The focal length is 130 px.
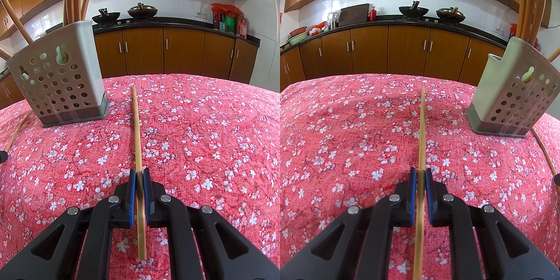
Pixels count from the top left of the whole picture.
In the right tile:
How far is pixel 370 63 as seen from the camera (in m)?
1.099

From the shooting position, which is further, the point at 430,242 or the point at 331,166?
the point at 331,166

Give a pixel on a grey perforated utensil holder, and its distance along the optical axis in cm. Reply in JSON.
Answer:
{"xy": [514, 101], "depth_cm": 13.2}

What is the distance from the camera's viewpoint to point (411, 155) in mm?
140

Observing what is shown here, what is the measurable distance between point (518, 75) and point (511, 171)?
0.389 ft

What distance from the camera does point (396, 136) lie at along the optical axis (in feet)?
0.505

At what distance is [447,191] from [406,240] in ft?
0.187

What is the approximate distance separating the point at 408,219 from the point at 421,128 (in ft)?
0.367

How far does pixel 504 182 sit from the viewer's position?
0.425ft

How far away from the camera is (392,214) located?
0.064 meters

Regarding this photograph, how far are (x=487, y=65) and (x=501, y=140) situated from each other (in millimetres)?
111

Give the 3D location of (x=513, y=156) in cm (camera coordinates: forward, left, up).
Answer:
(15.7, -13.5, -2.3)

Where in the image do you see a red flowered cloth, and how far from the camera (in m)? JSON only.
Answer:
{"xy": [333, 140], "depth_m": 0.136}

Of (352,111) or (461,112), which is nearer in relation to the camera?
(352,111)

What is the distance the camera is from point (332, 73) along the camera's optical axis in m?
1.115

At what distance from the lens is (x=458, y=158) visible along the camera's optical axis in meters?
0.145

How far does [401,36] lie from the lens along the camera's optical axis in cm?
91.0

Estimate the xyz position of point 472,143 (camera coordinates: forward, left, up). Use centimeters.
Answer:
(16.2, -6.8, -0.5)

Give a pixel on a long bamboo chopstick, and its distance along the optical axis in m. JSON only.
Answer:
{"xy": [422, 129], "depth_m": 0.156}

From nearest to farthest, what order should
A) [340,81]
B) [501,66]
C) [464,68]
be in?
[501,66], [340,81], [464,68]
